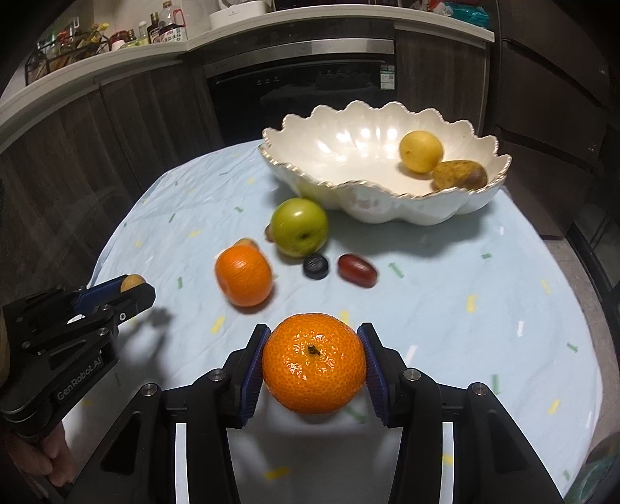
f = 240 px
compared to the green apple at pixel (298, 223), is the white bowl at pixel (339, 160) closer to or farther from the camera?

farther

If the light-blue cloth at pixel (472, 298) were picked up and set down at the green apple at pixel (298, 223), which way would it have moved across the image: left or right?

left

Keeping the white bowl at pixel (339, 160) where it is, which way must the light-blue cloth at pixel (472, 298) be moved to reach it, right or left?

left

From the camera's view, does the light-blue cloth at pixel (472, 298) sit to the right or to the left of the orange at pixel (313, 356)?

right

